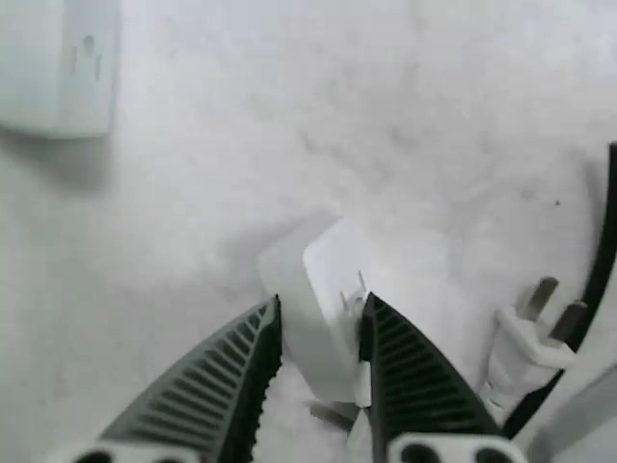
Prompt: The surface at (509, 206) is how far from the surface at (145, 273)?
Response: 10.1 centimeters.

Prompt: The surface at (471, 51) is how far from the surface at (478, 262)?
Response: 5.4 centimeters.

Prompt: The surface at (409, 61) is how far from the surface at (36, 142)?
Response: 9.5 centimeters.

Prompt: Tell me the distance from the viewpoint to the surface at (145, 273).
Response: 12.6 centimeters.

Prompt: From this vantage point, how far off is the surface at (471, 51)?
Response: 10.0 centimeters.

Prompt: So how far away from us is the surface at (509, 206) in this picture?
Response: 11.3 centimeters.

